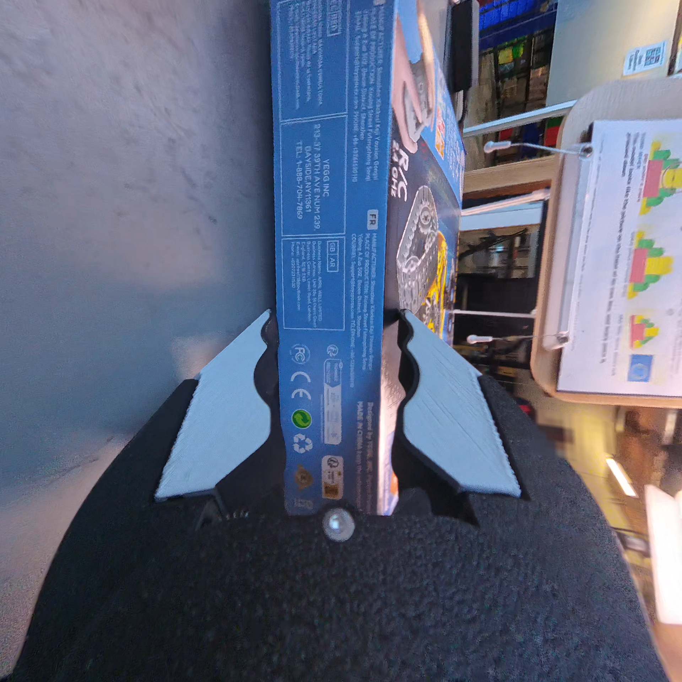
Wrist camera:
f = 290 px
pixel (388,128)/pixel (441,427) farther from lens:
pixel (388,128)
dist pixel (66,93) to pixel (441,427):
5.5in
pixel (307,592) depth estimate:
1.7in
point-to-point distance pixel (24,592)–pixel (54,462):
1.4in
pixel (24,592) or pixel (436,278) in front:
pixel (24,592)
